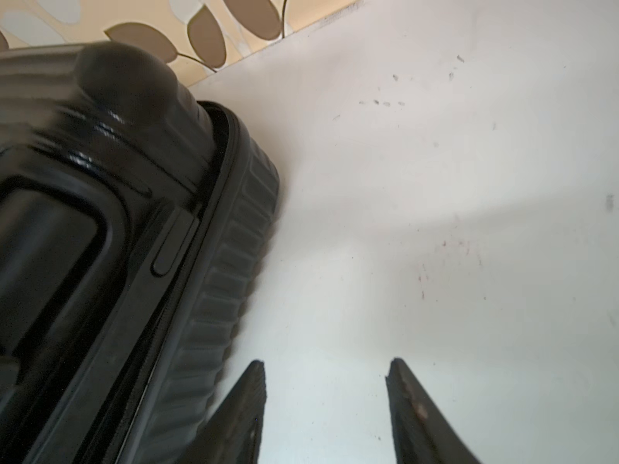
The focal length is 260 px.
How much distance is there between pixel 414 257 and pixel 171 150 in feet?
0.70

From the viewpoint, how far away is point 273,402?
0.23 metres

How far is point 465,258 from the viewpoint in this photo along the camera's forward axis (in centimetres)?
20.8

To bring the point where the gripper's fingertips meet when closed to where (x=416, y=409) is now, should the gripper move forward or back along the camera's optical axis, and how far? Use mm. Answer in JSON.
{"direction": "back", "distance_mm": 26}

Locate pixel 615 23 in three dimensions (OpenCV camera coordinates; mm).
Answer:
(284, -180, 229)

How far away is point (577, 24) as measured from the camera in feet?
0.80

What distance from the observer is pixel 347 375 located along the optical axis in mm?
213

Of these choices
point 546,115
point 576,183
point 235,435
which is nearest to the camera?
point 235,435

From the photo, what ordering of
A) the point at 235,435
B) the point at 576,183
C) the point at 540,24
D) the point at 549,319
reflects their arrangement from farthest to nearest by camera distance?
the point at 540,24 → the point at 576,183 → the point at 549,319 → the point at 235,435

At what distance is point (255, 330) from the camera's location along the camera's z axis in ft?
0.85

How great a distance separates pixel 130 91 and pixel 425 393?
0.724 feet

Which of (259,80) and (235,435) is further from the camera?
(259,80)

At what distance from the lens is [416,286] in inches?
8.48

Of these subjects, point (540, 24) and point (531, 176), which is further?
point (540, 24)

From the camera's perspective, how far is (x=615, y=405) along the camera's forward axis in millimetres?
148

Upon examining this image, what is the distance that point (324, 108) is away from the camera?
34.1 centimetres

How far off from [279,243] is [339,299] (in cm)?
9.0

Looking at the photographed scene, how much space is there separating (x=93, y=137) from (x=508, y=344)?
0.980 ft

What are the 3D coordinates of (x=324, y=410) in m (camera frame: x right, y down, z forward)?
(0.013, 0.133, 0.210)

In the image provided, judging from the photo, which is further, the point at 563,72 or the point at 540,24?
the point at 540,24

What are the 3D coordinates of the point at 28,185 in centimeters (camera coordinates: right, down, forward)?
(-15.4, -2.4, 14.7)

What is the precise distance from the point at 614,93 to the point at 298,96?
0.33 meters

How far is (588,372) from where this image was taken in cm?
15.7

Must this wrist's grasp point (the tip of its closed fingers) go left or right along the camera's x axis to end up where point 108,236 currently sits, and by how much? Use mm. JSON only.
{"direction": "left", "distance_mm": 130}

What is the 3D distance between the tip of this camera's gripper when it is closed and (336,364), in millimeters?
136

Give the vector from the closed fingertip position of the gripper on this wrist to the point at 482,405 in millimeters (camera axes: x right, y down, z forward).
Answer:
(113, 59, 76)

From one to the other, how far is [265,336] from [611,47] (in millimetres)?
402
